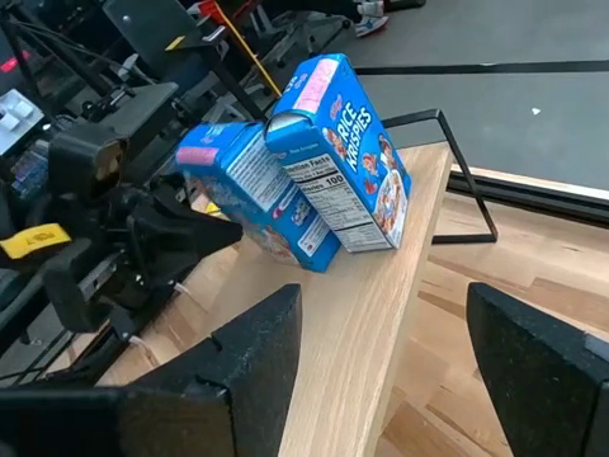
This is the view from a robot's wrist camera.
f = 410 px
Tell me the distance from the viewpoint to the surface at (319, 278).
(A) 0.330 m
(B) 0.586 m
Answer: A
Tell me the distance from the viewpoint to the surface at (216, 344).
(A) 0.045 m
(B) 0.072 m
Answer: B
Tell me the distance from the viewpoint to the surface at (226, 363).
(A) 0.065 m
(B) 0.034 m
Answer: A
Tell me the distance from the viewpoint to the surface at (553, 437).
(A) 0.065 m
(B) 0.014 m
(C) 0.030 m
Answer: A
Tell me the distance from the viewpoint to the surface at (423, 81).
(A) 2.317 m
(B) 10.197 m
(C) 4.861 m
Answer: A
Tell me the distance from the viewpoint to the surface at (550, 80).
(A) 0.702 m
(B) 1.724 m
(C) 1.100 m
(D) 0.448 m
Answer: B
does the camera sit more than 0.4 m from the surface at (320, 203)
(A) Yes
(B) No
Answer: B
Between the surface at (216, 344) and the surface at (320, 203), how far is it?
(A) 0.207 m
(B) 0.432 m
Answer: A
